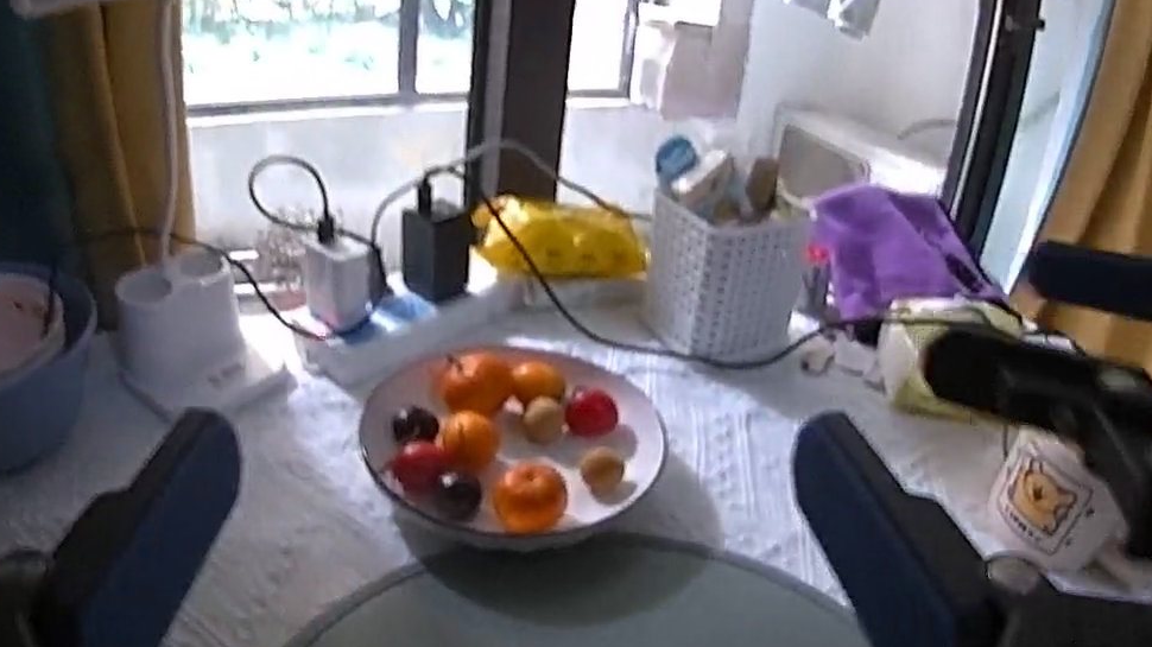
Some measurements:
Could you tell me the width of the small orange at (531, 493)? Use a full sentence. The width across the small orange at (531, 493) works out to 1.5 inches.
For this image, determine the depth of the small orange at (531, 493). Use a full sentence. The depth of the small orange at (531, 493) is 13.6 inches.
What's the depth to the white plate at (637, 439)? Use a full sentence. In camera coordinates, the white plate at (637, 439) has a depth of 16.6 inches.
